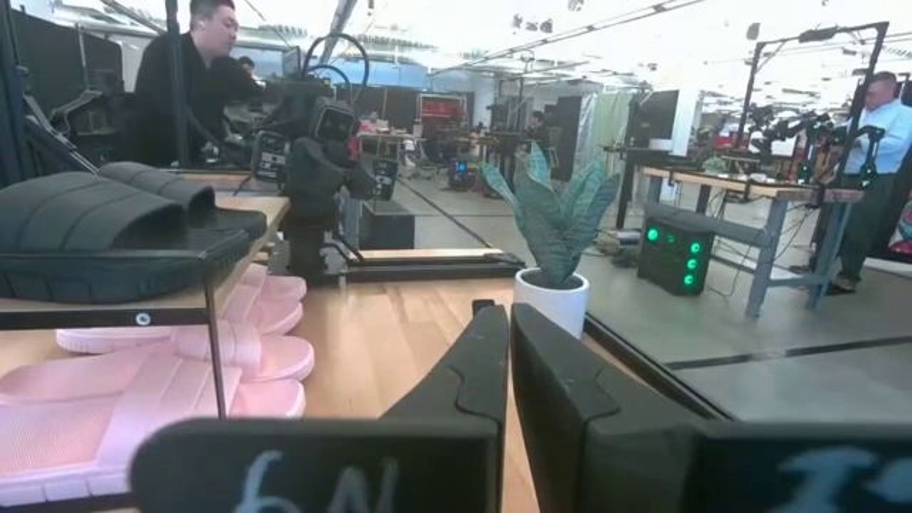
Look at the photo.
Distance and direction, both horizontal and vertical, from the gripper's aim to the pink slide near column 74, row 436?
0.290 m to the left / 0.188 m down
Estimate the distance between the camera and the pink slide near column 74, row 436.
approx. 0.335 m
